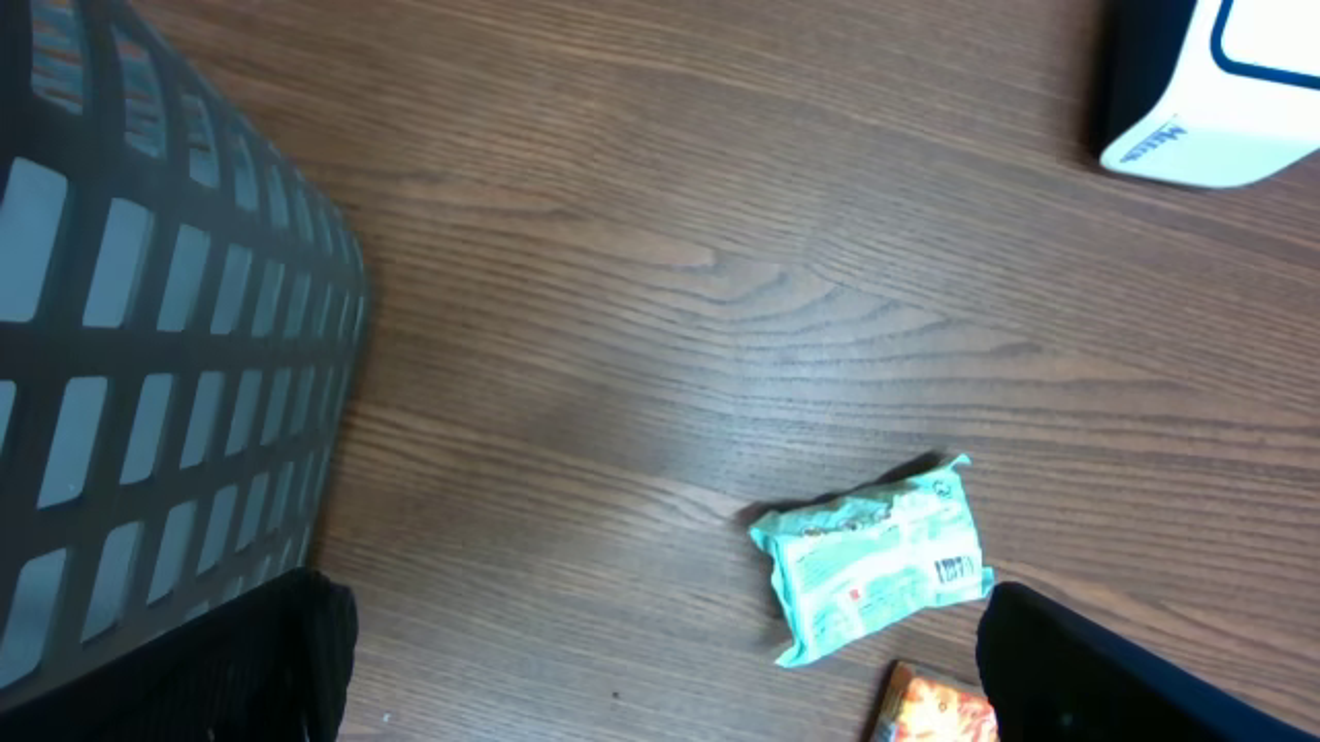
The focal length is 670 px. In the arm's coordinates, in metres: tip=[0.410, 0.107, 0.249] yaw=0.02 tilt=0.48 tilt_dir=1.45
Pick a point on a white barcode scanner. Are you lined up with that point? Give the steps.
White barcode scanner: at (1211, 124)
Spot straight below the gripper: (623, 447)
Gap right in the picture ≈ 0.271 m
Gap up in the picture ≈ 0.157 m
Picture right, in the arm's axes = (cos(yaw), sin(yaw)) = (cos(0.02), sin(0.02)) = (1.000, 0.020)
Picture up, in the arm's axes = (-sin(yaw), cos(yaw)) = (-0.020, 1.000)
Move = gap right * picture right + gap up * picture up = 0.271 * (1.000, 0.020) + 0.157 * (-0.020, 1.000) = (0.268, 0.162) m
New position = tip + move = (0.410, 0.107) + (0.268, 0.162) = (0.678, 0.269) m
Distance to move = sqrt(0.268^2 + 0.162^2) = 0.313 m
Lined up (within 0.02 m)? 0.313 >= 0.02, so no
